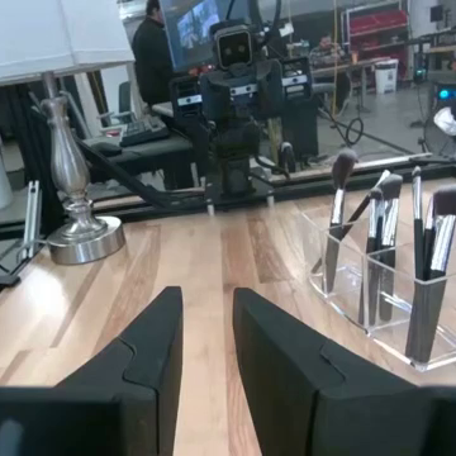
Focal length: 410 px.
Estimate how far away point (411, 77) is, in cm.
402.7
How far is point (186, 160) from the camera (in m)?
1.15
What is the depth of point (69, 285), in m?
0.57
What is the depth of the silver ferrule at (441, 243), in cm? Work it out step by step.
Real size ~ 4.3 cm
Edges: (438, 270), (446, 216)
Apparent size = sqrt((446 - 438)**2 + (270 - 216)**2) = 55 px
Depth = focal length * real size / apparent size = 410 * 4.3 / 55 = 32.1 cm
